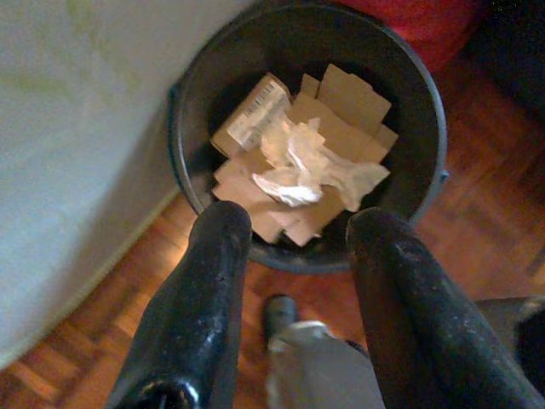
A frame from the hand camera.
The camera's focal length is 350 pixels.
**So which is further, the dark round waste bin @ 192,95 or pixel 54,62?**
The dark round waste bin @ 192,95 sits farther back.

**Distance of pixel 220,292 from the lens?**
6.2 cm, roughly.

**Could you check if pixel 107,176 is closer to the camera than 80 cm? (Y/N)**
Y

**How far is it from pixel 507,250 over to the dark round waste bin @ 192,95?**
roughly 63.6 cm

